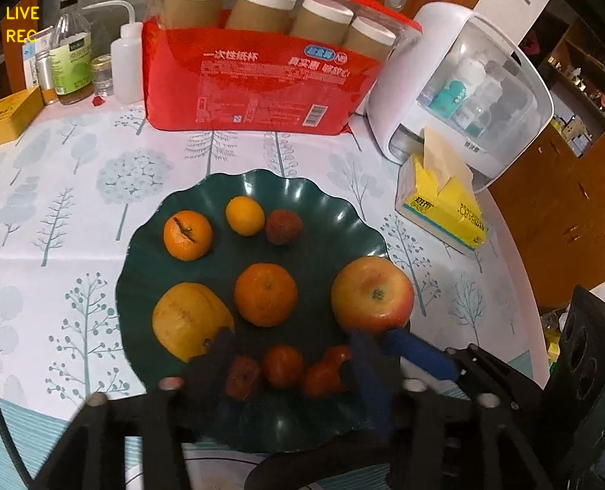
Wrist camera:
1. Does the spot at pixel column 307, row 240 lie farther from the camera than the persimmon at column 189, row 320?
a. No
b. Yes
b
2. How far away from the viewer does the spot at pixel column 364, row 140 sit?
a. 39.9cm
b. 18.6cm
a
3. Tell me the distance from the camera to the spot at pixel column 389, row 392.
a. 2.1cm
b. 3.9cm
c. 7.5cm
c
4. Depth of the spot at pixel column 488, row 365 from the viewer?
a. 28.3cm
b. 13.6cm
b
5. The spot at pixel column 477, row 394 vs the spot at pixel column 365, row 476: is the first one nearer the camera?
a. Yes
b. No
a
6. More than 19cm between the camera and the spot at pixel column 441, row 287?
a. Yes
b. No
a
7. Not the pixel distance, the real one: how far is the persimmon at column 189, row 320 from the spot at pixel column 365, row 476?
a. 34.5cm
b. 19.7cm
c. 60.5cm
b
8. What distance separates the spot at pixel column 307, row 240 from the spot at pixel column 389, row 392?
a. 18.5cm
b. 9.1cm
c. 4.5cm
a
